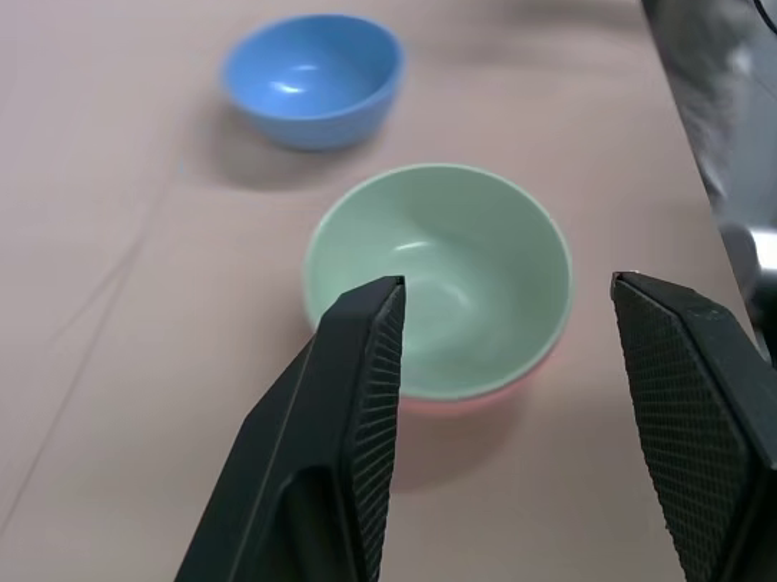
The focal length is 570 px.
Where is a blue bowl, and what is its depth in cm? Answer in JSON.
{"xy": [312, 80], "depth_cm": 44.8}
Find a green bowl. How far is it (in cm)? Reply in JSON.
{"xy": [481, 256], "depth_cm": 32.8}
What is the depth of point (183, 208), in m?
0.386
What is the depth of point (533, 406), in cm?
29.7
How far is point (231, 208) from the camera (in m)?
0.385
